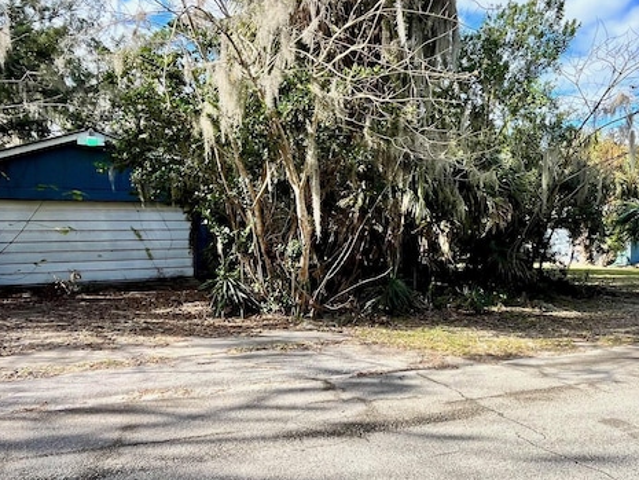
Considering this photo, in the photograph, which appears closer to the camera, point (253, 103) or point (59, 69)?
point (253, 103)

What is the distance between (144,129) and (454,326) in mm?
4997

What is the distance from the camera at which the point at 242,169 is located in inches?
278

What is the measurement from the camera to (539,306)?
9.31 meters

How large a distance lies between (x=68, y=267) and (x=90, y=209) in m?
1.32

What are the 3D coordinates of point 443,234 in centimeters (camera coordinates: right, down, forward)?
(208, -9, 887)

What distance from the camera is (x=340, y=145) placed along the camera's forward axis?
7.15 meters

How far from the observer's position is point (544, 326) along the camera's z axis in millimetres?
7310

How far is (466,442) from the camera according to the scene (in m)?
3.03

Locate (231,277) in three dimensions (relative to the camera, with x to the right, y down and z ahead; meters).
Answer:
(-1.28, 0.55, 7.92)

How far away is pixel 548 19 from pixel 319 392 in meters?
9.68

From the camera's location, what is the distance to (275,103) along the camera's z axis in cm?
636

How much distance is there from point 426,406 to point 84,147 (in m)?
10.3

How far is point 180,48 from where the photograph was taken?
6.97 m

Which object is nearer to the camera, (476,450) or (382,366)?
(476,450)

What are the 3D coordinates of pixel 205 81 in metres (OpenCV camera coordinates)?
(-1.39, -1.93, 6.74)

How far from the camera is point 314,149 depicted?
6683mm

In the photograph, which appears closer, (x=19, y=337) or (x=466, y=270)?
(x=19, y=337)

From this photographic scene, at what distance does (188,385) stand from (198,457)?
4.53 ft

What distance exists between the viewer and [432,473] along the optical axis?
2629 millimetres

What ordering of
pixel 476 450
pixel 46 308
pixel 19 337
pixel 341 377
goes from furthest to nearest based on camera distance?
pixel 46 308, pixel 19 337, pixel 341 377, pixel 476 450

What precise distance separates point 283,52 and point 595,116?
6.36 m

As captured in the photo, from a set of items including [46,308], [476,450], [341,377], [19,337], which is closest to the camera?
[476,450]
